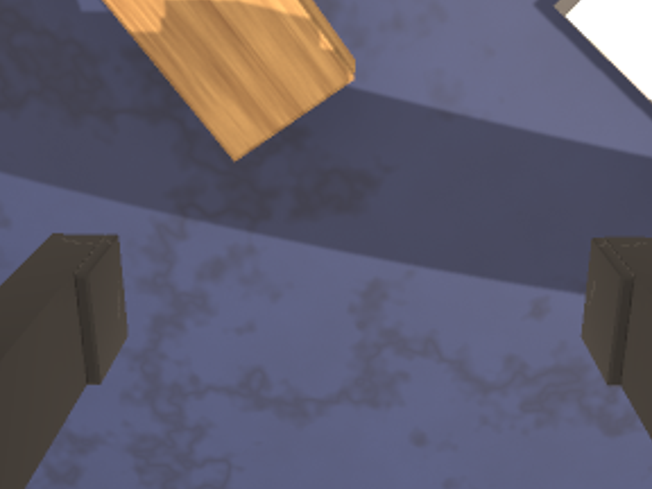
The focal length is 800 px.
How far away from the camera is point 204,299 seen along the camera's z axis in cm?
33.4

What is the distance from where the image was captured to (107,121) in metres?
0.30

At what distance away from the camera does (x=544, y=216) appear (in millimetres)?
312

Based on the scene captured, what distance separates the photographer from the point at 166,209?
31.7 cm

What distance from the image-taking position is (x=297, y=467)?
1.219 feet

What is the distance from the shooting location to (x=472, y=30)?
28.1 cm
